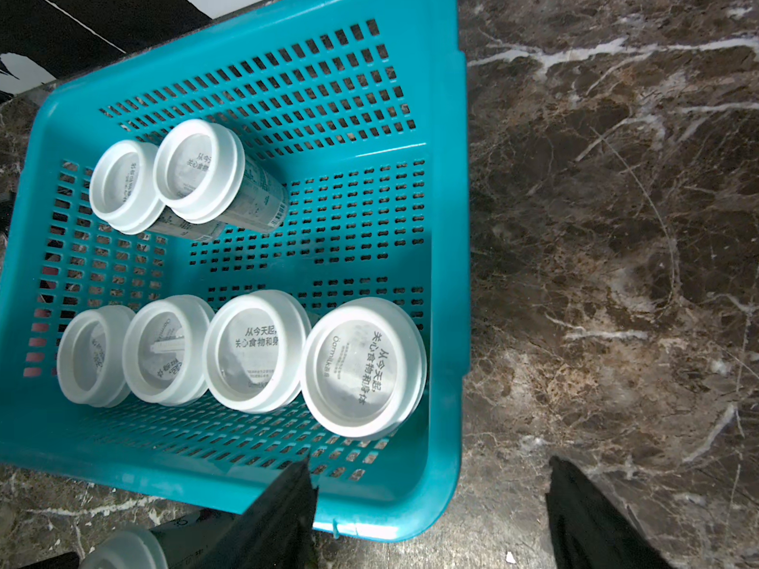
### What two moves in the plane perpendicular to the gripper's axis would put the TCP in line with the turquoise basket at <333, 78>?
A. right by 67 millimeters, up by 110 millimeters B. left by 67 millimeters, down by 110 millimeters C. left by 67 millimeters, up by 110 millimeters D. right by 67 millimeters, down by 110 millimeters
C

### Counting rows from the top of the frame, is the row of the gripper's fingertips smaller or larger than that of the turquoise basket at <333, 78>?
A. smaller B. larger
B

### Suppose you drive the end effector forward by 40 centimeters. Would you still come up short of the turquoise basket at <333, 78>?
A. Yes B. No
B

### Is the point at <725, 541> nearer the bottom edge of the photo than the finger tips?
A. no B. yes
B

